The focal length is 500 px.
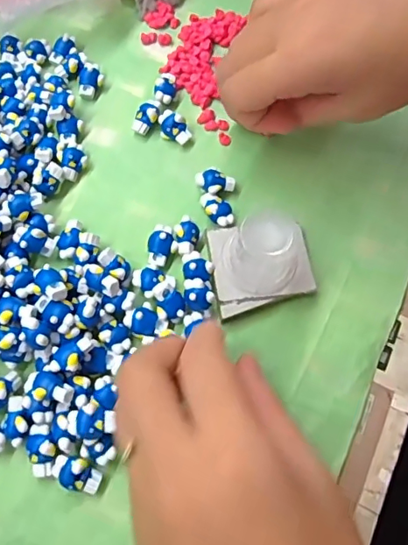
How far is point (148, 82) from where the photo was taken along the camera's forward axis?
305 mm

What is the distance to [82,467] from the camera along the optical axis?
0.759 ft

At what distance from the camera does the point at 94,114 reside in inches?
11.65

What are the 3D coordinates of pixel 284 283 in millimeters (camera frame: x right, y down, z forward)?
(39, 3, 265)

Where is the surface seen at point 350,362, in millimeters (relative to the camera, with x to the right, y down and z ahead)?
(69, 40, 263)

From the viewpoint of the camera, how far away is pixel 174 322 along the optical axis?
10.20 inches

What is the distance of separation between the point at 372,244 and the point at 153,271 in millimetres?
119

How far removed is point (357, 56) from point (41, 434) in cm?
22.0

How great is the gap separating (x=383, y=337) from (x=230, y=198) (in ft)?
0.34

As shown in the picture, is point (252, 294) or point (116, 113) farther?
point (116, 113)

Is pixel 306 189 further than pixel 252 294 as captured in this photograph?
Yes

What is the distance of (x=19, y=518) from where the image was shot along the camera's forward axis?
23.3 centimetres

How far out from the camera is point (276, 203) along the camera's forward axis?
28.6 centimetres

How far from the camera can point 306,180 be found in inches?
11.44

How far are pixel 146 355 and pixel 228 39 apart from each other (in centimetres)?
21.5

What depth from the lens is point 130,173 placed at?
287mm

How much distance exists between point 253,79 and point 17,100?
147 millimetres

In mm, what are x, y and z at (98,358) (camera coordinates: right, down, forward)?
(-53, 40, 248)

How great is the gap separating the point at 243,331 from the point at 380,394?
69 millimetres

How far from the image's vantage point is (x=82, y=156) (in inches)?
10.96
